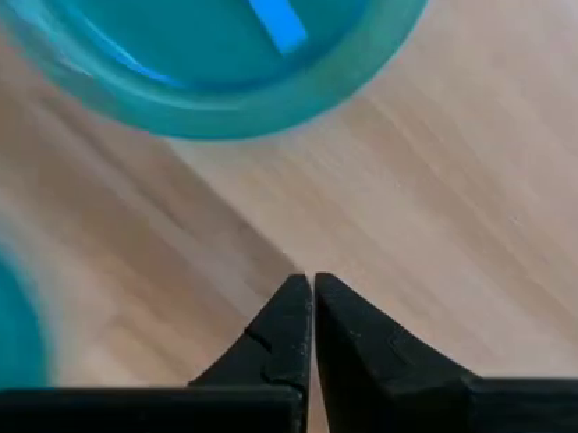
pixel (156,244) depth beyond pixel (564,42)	4 cm
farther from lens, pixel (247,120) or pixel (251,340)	Pixel (247,120)
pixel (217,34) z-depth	17 cm
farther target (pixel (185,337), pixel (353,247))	Pixel (185,337)
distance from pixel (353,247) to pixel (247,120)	7 cm
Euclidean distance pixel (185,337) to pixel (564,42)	21 cm
